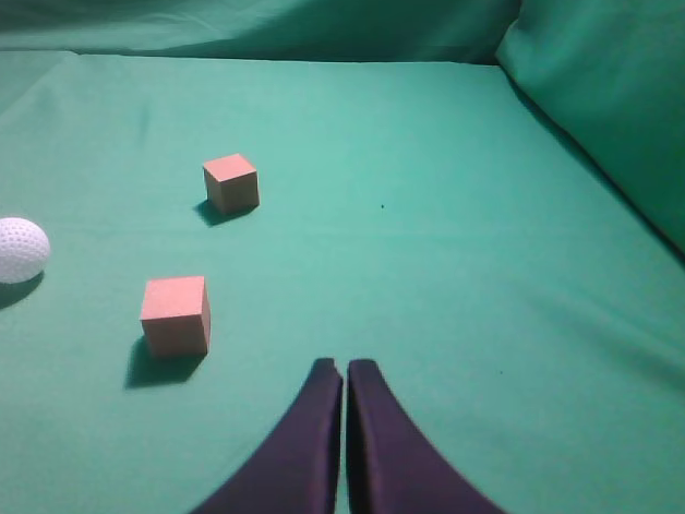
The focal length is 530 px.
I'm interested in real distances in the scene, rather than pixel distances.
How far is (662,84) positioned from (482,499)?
416 millimetres

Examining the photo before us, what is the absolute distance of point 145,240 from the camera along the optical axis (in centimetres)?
36.2

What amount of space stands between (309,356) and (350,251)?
0.10 metres

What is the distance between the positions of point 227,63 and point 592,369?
51.1cm

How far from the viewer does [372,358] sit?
0.955 ft

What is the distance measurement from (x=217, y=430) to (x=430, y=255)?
0.18 meters

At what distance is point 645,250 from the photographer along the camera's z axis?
1.229 feet

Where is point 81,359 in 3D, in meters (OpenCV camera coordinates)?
(-0.136, 0.053, 0.284)

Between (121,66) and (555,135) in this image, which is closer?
(555,135)

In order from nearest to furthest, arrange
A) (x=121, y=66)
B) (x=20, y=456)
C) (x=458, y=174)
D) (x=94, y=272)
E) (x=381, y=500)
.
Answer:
1. (x=381, y=500)
2. (x=20, y=456)
3. (x=94, y=272)
4. (x=458, y=174)
5. (x=121, y=66)

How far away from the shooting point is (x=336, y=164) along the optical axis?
1.482ft

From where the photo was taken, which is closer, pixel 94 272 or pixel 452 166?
pixel 94 272

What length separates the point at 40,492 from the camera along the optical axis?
0.23 metres

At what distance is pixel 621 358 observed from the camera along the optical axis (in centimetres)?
29.7

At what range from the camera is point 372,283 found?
1.108 ft

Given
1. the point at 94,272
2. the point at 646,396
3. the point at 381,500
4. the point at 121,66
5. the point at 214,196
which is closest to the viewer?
the point at 381,500

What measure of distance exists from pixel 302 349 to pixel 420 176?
0.682ft

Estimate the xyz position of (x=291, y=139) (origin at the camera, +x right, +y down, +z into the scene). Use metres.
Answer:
(-0.046, -0.107, 0.483)

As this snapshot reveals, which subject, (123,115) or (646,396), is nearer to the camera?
(646,396)

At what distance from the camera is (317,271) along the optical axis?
34.5 cm

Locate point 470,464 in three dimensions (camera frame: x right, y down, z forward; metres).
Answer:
(0.058, 0.094, 0.247)

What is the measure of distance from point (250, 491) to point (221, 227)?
0.32 m

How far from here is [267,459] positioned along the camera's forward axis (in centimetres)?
7.7
